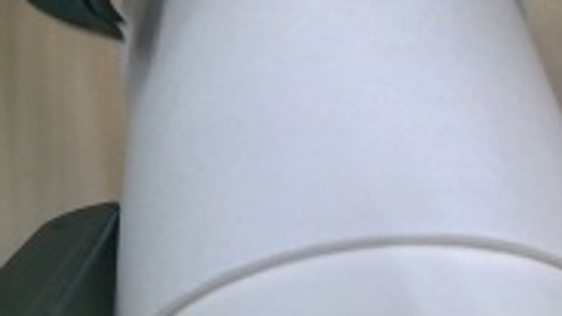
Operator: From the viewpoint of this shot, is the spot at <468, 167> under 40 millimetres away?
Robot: No.
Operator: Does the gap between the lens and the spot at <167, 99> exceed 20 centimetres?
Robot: No.
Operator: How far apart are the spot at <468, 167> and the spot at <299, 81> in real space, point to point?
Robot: 2.0 centimetres.
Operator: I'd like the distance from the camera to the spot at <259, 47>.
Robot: 7.7 centimetres.
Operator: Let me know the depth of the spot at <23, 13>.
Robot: 23.4 centimetres.
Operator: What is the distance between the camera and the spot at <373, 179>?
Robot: 6.1 centimetres.
